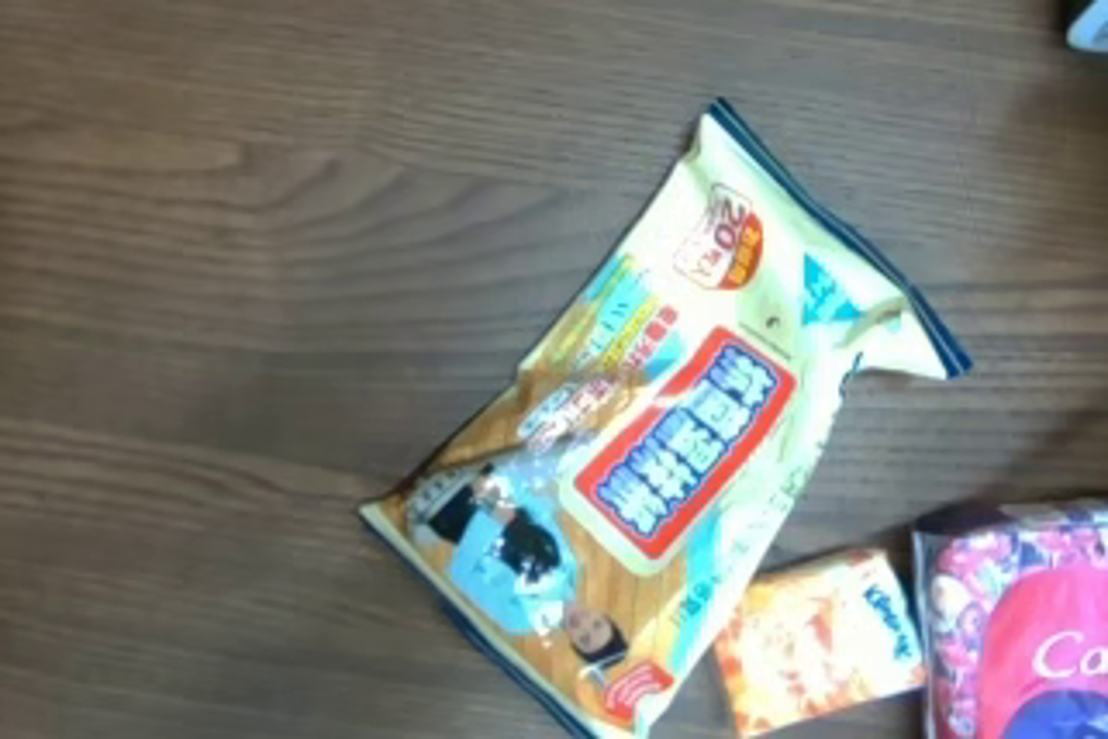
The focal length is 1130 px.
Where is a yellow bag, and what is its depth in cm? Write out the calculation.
Pixel: (588, 519)
Endpoints: (487, 650), (853, 231)
Apparent size = sqrt((853 - 487)**2 + (650 - 231)**2) = 556 px
Actual size ~ 20.5 cm
Depth = focal length * actual size / apparent size = 1130 * 20.5 / 556 = 41.7 cm
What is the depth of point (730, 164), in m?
0.43
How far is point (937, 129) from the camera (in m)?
0.46
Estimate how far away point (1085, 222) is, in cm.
46.0
